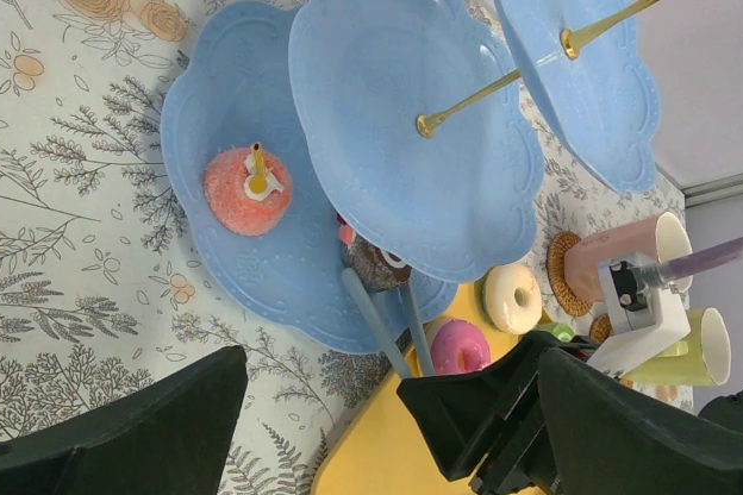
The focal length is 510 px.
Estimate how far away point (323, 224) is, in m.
0.37
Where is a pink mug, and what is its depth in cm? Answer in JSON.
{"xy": [655, 237], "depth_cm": 47.6}
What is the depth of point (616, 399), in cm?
10.0
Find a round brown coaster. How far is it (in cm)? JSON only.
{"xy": [574, 306], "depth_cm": 57.9}
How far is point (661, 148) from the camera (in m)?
0.80
